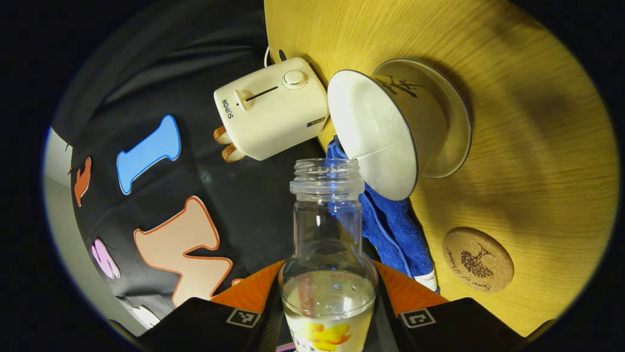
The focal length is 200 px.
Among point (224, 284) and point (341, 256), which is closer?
point (341, 256)

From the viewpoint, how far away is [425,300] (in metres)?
0.062

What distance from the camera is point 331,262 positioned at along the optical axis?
87 millimetres

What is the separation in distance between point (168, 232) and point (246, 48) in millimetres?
598

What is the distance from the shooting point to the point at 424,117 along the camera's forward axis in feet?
0.262

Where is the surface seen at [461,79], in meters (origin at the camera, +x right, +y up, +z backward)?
(0.088, 0.069, -0.078)

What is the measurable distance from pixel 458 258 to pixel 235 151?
381 mm

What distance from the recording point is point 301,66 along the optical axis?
246 mm

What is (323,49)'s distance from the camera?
205 millimetres

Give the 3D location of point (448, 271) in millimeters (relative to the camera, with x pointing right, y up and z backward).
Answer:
(188, -153, -192)

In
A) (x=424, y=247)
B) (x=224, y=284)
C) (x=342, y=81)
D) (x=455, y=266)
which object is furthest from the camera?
(x=224, y=284)

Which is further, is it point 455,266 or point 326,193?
point 455,266

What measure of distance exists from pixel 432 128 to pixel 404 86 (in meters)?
0.029

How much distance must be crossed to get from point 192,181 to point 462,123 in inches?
20.08

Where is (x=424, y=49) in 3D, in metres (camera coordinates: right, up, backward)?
(0.071, 0.098, -0.088)

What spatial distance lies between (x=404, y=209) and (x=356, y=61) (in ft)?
0.657

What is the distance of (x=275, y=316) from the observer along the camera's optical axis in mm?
71

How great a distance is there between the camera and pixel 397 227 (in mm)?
231

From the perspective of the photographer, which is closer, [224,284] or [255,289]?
[255,289]

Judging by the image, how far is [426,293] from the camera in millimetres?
69

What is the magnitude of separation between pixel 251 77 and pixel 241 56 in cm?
30.7

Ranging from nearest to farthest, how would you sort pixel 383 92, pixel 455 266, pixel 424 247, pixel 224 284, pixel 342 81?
pixel 383 92 → pixel 342 81 → pixel 455 266 → pixel 424 247 → pixel 224 284

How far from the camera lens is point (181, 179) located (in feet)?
1.356
